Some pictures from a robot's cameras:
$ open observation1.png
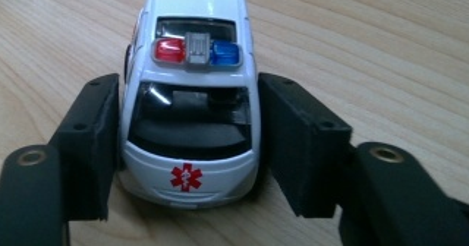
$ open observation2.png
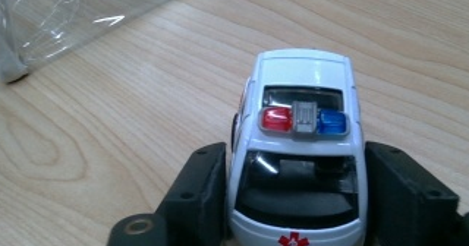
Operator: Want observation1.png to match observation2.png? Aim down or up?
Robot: Up.
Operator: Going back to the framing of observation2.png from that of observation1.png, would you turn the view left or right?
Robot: Left.
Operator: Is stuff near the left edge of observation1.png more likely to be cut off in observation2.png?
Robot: No.
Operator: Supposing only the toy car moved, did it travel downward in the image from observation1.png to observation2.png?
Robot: Yes.
